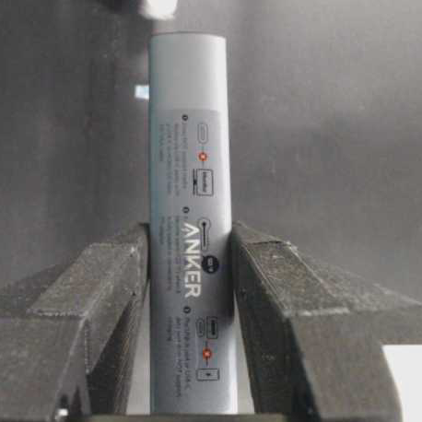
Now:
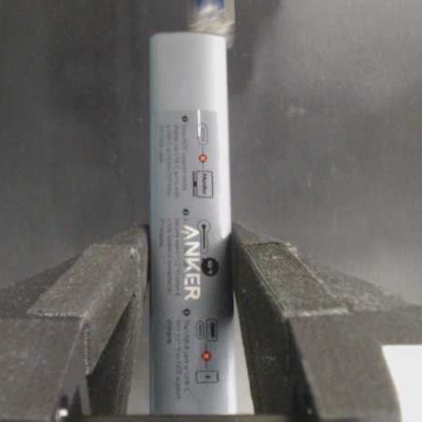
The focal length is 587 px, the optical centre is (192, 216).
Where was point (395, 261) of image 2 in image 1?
[350, 254]
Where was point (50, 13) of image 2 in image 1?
out of view
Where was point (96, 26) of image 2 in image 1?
out of view
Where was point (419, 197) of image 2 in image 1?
[376, 196]
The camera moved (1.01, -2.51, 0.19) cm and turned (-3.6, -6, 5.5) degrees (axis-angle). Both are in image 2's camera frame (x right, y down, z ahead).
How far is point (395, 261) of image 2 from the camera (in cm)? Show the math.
Same point in image 1: (350, 254)
Lens distortion: small
Without the rotation = (350, 254) rotated by (3.6, 6, -5.5) degrees = (419, 199)
Parallax in y = 199 - 261 = -62 px
Pixels from centre = 199 - 216 = -17 px
Depth = (focal length · move down - pixels from centre · move ahead) / parallax = (587 · (-2.51) - (-17) · 0.19) / (-62) = (-1473.37 - (-3.23)) / (-62) = -1470.14 / (-62) = 23.7 cm
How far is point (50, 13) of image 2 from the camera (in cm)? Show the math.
Same point in image 1: out of view, so can't triangulate
Estimated depth ≈ 24.8 cm
